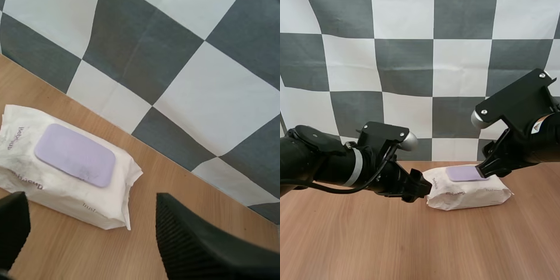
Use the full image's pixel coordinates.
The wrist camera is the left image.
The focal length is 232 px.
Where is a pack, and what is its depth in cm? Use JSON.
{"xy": [16, 172], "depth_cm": 29.0}
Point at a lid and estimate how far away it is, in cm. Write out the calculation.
Location: (75, 154)
Endpoints: (41, 137), (112, 173)
Size in pixels = √((112 - 41)² + (173 - 137)²) = 80 px
Actual size ≈ 11.0 cm
Depth = focal length × actual size / size in pixels = 232 × 11.0 / 80 = 31.9 cm
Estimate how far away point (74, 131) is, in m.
0.344
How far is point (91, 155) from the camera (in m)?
0.332
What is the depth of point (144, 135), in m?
0.486
